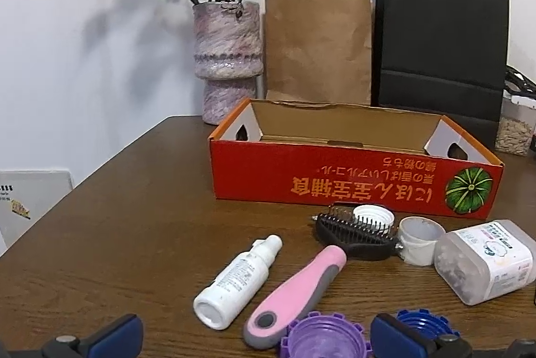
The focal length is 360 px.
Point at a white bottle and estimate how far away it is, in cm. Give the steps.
Location: (235, 283)
Opposite edges: (225, 267), (256, 292)
Size in the image = sqrt((256 - 225)^2 + (292 - 267)^2) = 40 px
Actual size: about 2.7 cm
Depth = focal length * actual size / size in the image = 360 * 2.7 / 40 = 24.3 cm
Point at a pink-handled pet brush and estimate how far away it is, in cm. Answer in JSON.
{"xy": [298, 287], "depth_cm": 24.1}
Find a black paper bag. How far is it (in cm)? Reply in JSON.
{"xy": [441, 47], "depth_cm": 51.6}
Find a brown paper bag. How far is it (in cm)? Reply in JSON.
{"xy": [317, 47], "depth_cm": 60.0}
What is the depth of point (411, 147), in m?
0.55
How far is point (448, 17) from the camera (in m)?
0.48
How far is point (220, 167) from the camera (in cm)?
37.6
